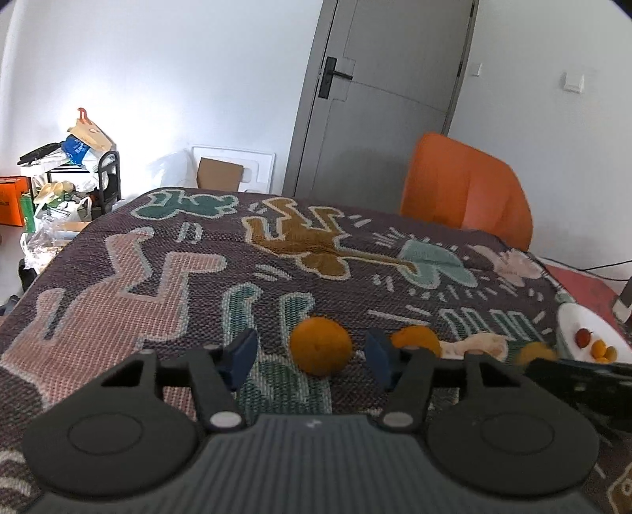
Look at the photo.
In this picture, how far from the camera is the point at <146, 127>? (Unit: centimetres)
~129.4 centimetres
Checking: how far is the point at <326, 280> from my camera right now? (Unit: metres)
~0.261 metres
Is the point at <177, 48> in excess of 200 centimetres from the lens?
No
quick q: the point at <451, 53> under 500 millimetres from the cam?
No
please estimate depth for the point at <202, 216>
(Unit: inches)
~12.4 inches
